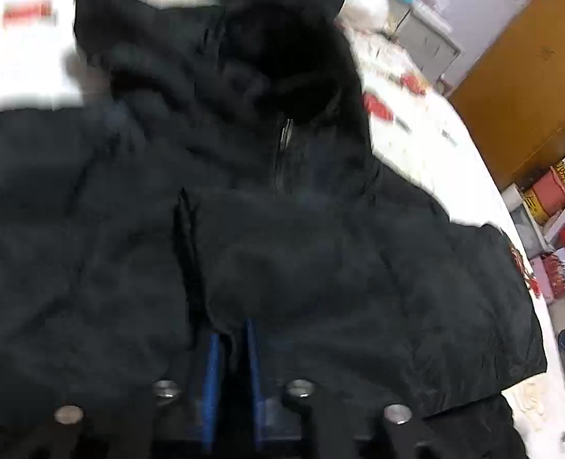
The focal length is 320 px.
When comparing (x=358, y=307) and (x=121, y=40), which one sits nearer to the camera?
(x=358, y=307)

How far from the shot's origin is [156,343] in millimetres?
103

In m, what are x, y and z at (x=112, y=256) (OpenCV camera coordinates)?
(-0.069, 0.011, 0.117)

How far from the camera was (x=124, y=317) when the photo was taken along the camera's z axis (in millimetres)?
104

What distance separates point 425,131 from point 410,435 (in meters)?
0.618

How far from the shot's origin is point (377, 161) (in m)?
0.280

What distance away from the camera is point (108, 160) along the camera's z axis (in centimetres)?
14.1

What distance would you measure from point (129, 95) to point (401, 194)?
0.237 meters

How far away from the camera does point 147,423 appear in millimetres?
56

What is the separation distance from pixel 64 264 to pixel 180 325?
0.053m

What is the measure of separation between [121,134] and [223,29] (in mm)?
210

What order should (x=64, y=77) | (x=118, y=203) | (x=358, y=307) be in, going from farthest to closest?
1. (x=64, y=77)
2. (x=358, y=307)
3. (x=118, y=203)

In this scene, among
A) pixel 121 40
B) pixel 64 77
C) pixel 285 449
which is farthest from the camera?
pixel 64 77

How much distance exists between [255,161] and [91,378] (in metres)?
0.167

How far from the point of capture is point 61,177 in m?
0.119

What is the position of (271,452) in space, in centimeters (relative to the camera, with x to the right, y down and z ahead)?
(0.0, 5.0, 6.0)

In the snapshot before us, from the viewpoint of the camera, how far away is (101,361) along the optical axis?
9.0 cm

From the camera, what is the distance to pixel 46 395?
72 mm

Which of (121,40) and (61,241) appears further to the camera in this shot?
(121,40)

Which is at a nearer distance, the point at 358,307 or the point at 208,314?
the point at 208,314

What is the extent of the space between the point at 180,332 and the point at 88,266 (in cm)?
4.6

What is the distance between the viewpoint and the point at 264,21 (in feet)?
0.868

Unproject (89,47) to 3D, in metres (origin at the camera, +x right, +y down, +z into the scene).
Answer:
(-0.150, -0.154, 0.193)
